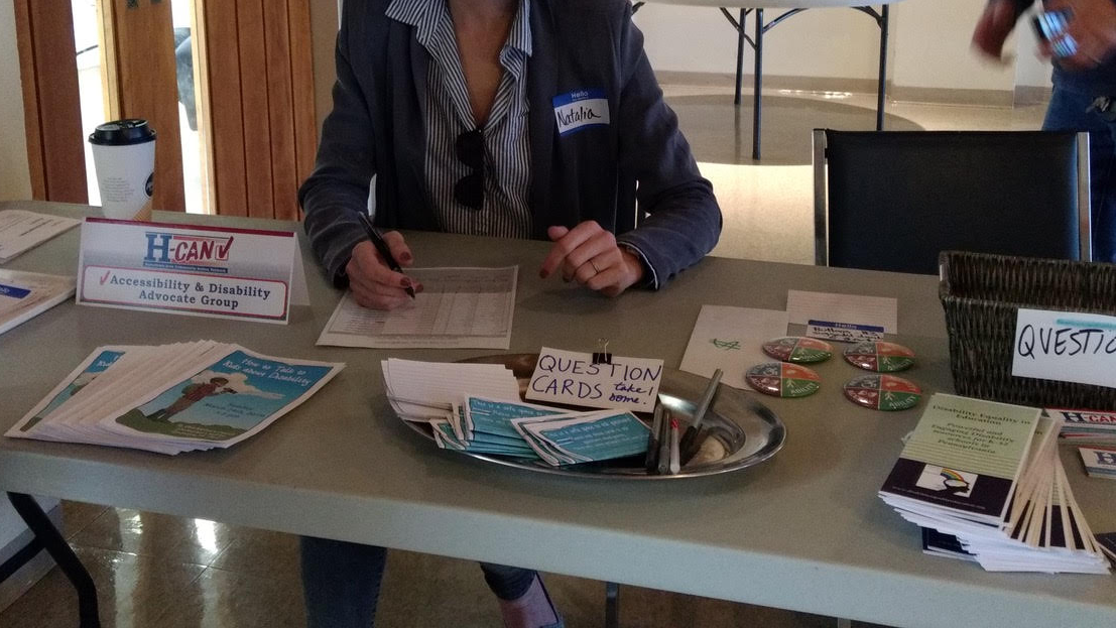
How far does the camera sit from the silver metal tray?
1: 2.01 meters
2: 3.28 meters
1: 2.01 meters
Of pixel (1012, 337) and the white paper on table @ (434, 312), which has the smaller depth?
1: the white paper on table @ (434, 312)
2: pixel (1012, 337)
2: pixel (1012, 337)
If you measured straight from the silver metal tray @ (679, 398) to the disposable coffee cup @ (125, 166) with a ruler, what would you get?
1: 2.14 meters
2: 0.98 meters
2: 0.98 meters
